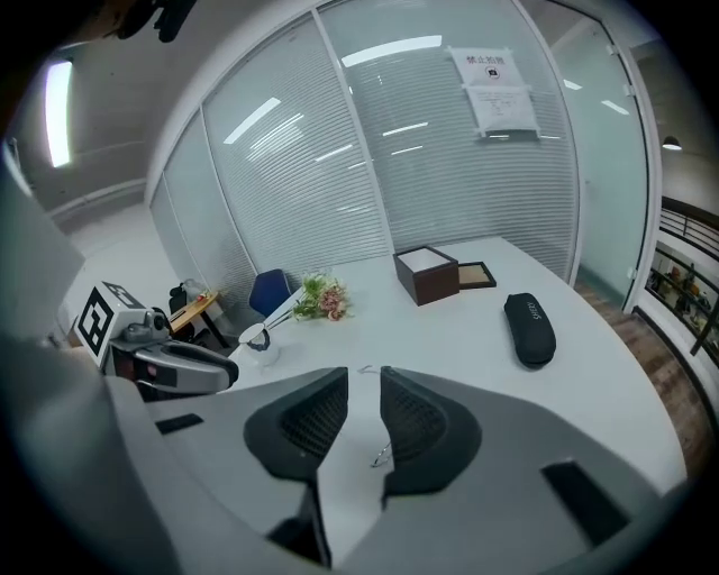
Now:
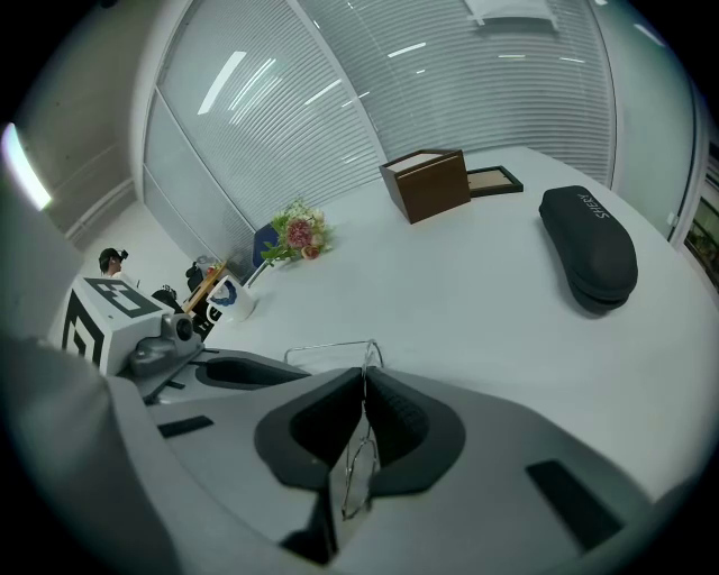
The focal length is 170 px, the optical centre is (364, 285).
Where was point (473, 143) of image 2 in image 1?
[462, 233]
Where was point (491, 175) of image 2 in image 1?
[474, 270]
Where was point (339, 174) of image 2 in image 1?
[350, 242]
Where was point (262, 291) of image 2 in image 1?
[287, 341]
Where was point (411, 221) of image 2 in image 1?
[418, 304]
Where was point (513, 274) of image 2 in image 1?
[485, 348]
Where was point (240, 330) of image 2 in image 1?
[266, 374]
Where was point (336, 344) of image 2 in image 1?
[376, 390]
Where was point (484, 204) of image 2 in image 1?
[468, 296]
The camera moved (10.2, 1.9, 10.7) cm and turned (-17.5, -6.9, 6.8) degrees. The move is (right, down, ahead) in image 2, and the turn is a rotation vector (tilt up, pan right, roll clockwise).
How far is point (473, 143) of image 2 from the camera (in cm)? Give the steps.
Same point in image 1: (462, 233)
Lens distortion: too large to triangulate
Estimated depth ≈ 46.8 cm
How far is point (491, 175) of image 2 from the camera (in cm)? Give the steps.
Same point in image 1: (474, 270)
Lens distortion: too large to triangulate
Estimated depth ≈ 29.5 cm
